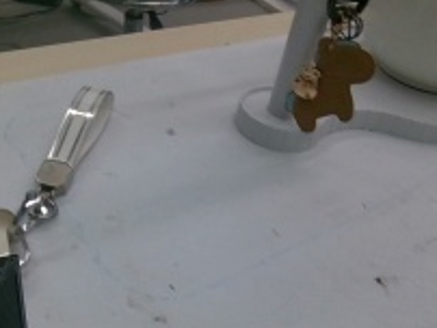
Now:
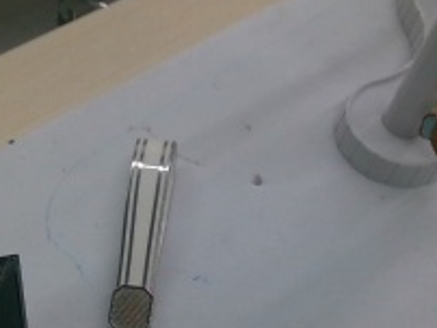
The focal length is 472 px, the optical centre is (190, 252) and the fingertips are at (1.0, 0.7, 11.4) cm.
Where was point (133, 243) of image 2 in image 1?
[64, 139]
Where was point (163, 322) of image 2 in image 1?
[76, 192]
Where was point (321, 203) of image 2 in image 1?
[215, 150]
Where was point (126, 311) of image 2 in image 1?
[50, 174]
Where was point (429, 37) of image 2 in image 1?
[287, 39]
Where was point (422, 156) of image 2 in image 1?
[290, 127]
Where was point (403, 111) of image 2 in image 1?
[277, 95]
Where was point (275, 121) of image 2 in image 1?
[193, 105]
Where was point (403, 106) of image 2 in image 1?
[277, 92]
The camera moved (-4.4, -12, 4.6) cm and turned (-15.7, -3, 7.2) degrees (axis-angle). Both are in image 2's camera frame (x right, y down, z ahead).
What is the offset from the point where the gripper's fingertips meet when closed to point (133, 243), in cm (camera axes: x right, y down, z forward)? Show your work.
Match in image 1: (64, 139)
Lens distortion: small
Without the rotation = (64, 139) rotated by (15.7, 3, -7.2) degrees = (55, 10)
Shift in y = 10 − 243 = -233 px
Pixels from centre = 10 − 252 = -242 px
Depth = (focal length × move down − pixels from centre × move ahead) / shift = (472 × (-12) − (-242) × 4.6) / (-233) = (-5664 − (-1113.2)) / (-233) = -4550.8 / (-233) = 19.5 cm
Right of the camera = (x − centre x) × depth / focal length = (133 − 190) × 19.5 / 472 = -2.4 cm
Down from the camera = (y − centre y) × depth / focal length = (243 − 252) × 19.5 / 472 = -0.4 cm
Offset = (right, down, depth) − fingertips = (-2.4, -0.4, 19.5) − (1.0, 0.7, 11.4) = (-3.4, -1.1, 8.1) cm
If I closed now, would that point be between the fingertips? no
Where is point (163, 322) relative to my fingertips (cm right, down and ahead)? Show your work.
Match in image 1: (76, 192)
Lens distortion: small
Without the rotation = (76, 192) rotated by (15.7, 3, -7.2) degrees = (79, 69)
Shift in y = 69 − 322 = -253 px
Pixels from centre = 69 − 252 = -183 px
Depth = (focal length × move down − pixels from centre × move ahead) / shift = (472 × (-12) − (-183) × 4.6) / (-253) = (-5664 − (-841.8)) / (-253) = -4822.2 / (-253) = 19.1 cm
Right of the camera = (x − centre x) × depth / focal length = (163 − 190) × 19.1 / 472 = -1.1 cm
Down from the camera = (y − centre y) × depth / focal length = (322 − 252) × 19.1 / 472 = 2.8 cm
Offset = (right, down, depth) − fingertips = (-1.1, 2.8, 19.1) − (1.0, 0.7, 11.4) = (-2.1, 2.1, 7.7) cm
If I closed now, would that point be between the fingertips? no
